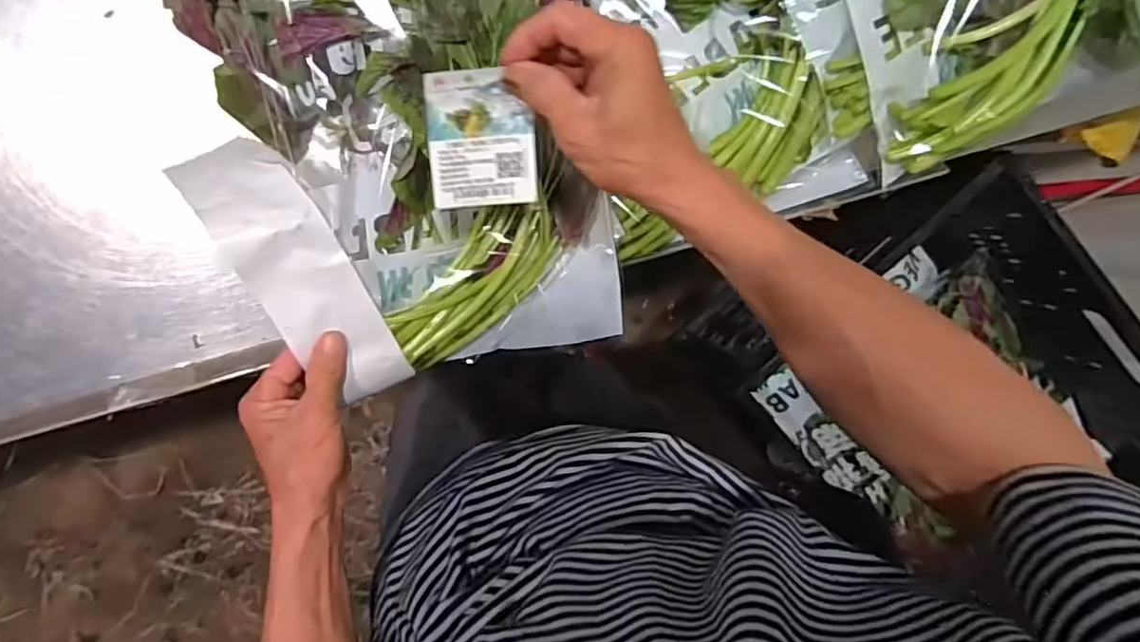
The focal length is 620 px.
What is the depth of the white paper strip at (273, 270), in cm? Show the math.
Edge pixels: (213, 149), (382, 391)
Physical span ~ 19.5 cm
Span in the image = sqrt((382 - 213)**2 + (391 - 149)**2) = 295 px
Distance from the camera = focal length * physical span / span in the image = 620 * 19.5 / 295 = 41.0 cm
